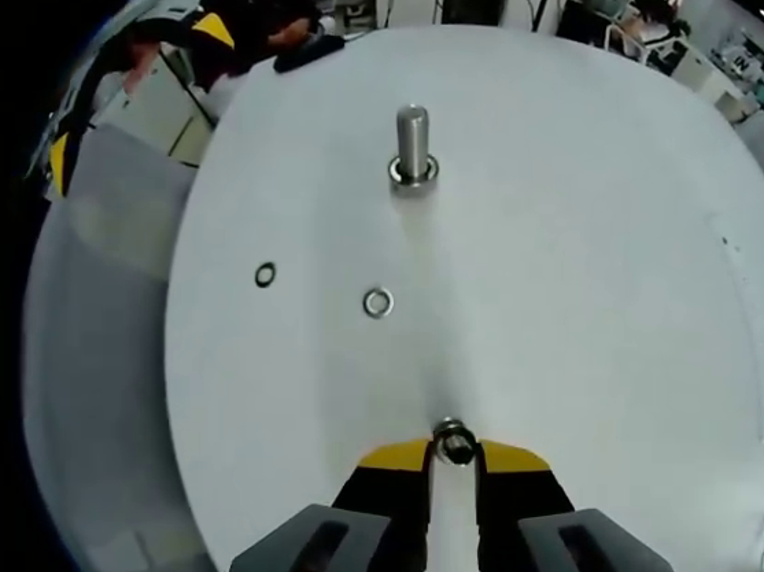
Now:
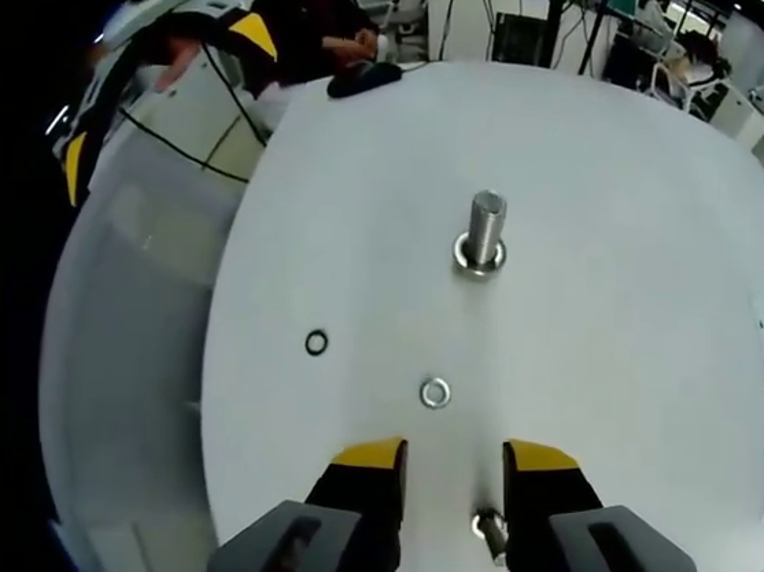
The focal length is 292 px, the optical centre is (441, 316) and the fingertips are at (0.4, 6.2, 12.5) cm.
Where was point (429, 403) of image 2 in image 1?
[372, 311]
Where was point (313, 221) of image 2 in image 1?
[261, 175]
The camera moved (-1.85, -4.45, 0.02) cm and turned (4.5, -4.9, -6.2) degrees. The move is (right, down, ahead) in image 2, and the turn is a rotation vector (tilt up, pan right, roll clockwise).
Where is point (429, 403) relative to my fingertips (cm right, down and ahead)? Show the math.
Same point in image 1: (372, 311)
Lens distortion: small
With the camera's turn undone = (372, 311) rotated by (-4.5, 4.9, 6.2) degrees = (398, 328)
Shift in y = 328 − 403 = -75 px
Pixels from centre = 328 − 316 = 12 px
Depth = (focal length × move down − pixels from centre × move ahead) ÷ shift = (292 × (-4.45) − 12 × 0.02) ÷ (-75) = (-1299.4 − 0.24) ÷ (-75) = -1299.64 ÷ (-75) = 17.3 cm
Right of the camera = (x − centre x) × depth ÷ focal length = (429 − 441) × 17.3 ÷ 292 = -0.7 cm
Down from the camera = (y − centre y) × depth ÷ focal length = (403 − 316) × 17.3 ÷ 292 = 5.2 cm
From the fingertips = (right, down, depth) − fingertips = (-0.7, 5.2, 17.3) − (0.4, 6.2, 12.5) = (-1.1, -1.0, 4.8) cm
Would the fingertips close on that exact spot? no
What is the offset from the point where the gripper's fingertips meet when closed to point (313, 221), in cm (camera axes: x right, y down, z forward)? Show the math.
Same point in image 1: (261, 175)
Lens distortion: too large to triangulate
Depth by eye ≈ 22.2 cm
Right of the camera ≈ -10.9 cm
Down from the camera ≈ -8.1 cm
From the fingertips = (right, down, depth) − fingertips = (-10.9, -8.1, 22.2) − (0.4, 6.2, 12.5) = (-11.3, -14.3, 9.7) cm
Would the fingertips close on that exact spot? no
